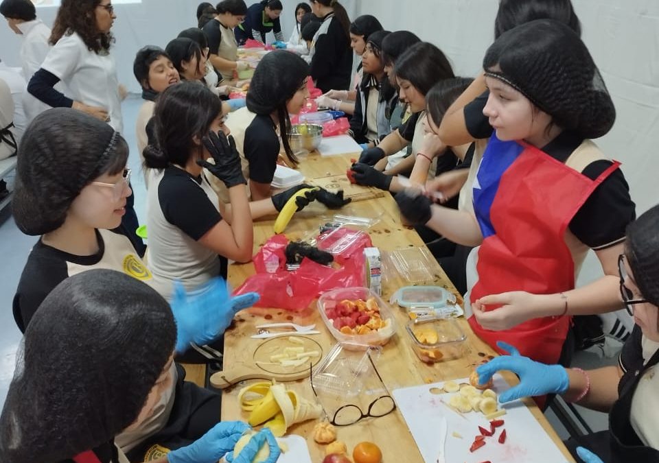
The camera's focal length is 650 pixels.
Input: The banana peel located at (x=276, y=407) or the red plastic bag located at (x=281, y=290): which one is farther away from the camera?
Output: The red plastic bag.
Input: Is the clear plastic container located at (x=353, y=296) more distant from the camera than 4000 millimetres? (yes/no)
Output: No.
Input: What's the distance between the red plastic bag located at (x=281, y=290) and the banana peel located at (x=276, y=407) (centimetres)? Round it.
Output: 39 centimetres.
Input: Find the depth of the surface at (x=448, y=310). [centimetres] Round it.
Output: 164 centimetres.
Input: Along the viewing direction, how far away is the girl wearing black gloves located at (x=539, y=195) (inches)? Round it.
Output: 57 inches.
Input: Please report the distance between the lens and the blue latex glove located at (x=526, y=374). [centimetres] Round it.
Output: 139 centimetres.
